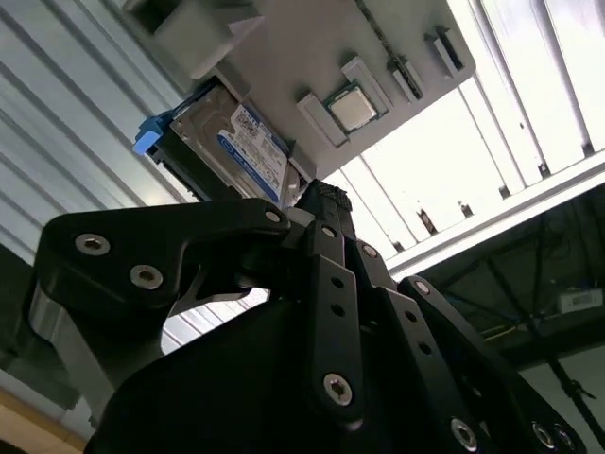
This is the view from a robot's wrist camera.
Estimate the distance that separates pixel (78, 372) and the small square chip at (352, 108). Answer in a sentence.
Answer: They're about 0.29m apart.
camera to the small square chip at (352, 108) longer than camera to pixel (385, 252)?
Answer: No.
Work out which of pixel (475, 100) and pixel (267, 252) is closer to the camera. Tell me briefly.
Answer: Closer: pixel (267, 252)
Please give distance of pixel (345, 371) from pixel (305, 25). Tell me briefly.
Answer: Around 0.29m, point to point.
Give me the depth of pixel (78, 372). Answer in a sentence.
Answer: That's 0.07m.
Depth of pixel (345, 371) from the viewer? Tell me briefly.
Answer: Close to 0.07m.
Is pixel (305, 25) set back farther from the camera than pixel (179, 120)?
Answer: Yes.
